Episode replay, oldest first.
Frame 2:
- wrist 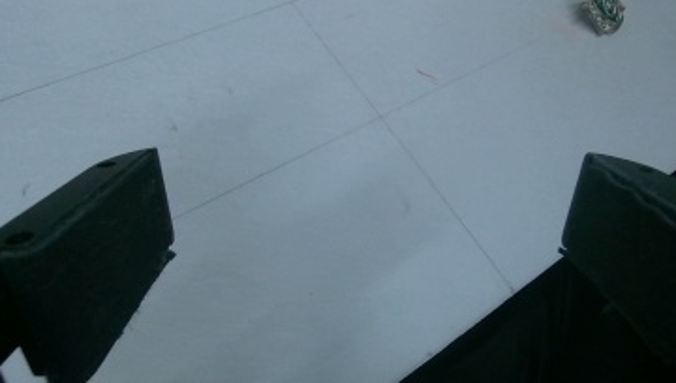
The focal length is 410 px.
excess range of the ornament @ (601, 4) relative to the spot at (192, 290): 10.1 cm
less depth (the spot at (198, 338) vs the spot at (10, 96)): the spot at (198, 338)
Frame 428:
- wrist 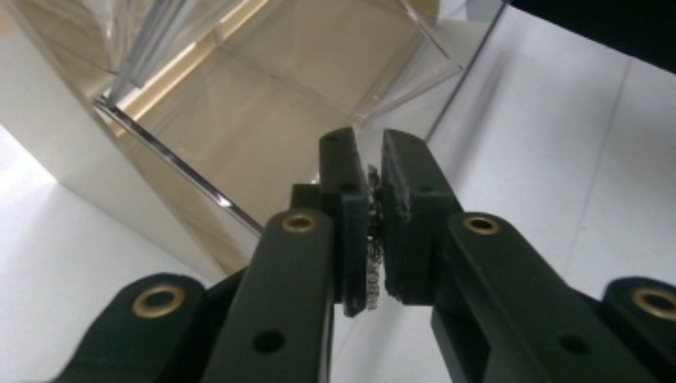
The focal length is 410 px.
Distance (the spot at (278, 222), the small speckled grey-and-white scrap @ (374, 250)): 3.3 cm
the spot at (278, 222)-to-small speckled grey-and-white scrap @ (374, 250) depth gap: 2.3 cm
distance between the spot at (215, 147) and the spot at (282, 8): 13.7 cm
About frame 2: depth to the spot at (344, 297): 16.9 cm
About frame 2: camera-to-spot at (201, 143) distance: 19.1 cm
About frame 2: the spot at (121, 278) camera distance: 7.1 cm
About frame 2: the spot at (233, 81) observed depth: 21.0 cm
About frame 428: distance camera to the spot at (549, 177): 26.6 cm
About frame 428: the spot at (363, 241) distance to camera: 9.5 cm
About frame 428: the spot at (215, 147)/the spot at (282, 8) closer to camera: the spot at (215, 147)
